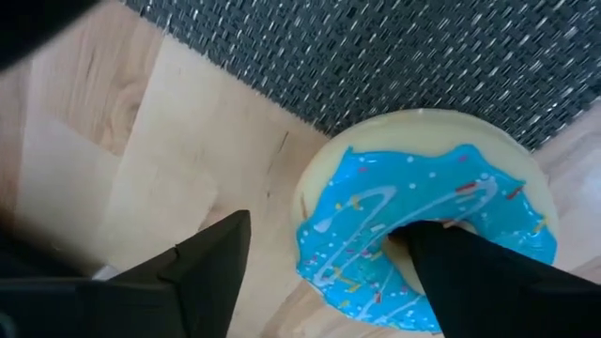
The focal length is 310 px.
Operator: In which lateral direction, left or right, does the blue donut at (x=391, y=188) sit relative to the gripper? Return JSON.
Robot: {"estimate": "right"}
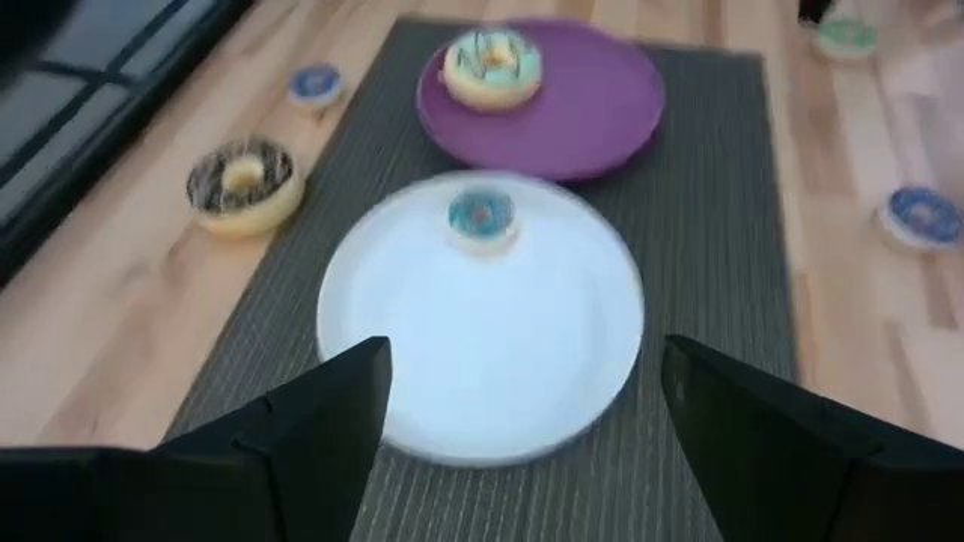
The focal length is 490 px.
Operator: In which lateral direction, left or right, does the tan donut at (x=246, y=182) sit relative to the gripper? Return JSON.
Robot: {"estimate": "left"}
